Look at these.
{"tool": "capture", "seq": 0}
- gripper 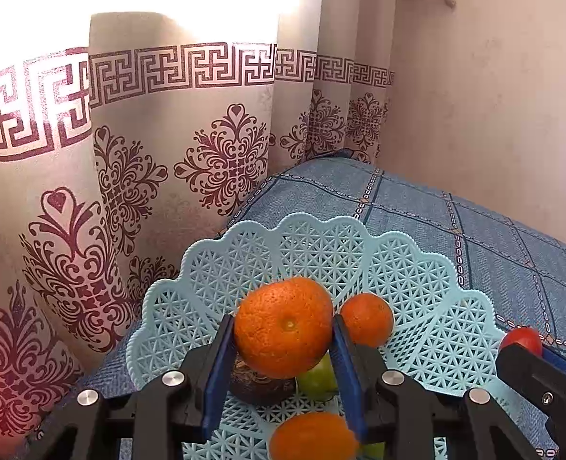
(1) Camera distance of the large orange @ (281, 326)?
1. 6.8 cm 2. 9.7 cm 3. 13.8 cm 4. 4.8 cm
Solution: 2. 9.7 cm
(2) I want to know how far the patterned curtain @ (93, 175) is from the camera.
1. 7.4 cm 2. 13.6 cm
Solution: 2. 13.6 cm
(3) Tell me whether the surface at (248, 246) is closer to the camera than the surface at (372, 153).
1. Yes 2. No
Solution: 1. Yes
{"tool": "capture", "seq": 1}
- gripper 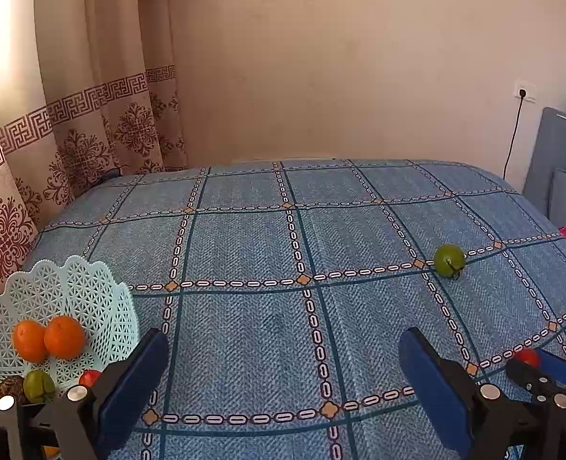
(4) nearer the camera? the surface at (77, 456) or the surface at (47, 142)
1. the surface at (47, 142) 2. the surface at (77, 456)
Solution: 2. the surface at (77, 456)
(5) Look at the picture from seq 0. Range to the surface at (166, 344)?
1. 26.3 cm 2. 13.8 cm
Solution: 2. 13.8 cm
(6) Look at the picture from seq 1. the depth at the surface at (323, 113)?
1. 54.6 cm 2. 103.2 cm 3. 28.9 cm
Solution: 2. 103.2 cm
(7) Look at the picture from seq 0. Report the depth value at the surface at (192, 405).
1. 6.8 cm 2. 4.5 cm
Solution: 1. 6.8 cm
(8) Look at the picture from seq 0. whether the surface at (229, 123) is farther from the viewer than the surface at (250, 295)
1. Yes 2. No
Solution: 1. Yes
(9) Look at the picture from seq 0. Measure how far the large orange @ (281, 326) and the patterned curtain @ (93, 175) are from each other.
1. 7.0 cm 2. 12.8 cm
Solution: 2. 12.8 cm
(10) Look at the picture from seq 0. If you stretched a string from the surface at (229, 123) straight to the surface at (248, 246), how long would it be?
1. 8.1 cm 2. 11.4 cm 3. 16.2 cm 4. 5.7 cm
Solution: 3. 16.2 cm
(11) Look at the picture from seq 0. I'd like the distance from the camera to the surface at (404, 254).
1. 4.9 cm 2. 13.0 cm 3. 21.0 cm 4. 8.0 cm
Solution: 3. 21.0 cm
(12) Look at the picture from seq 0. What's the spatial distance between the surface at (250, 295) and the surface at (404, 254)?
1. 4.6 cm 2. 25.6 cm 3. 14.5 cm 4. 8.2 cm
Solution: 3. 14.5 cm
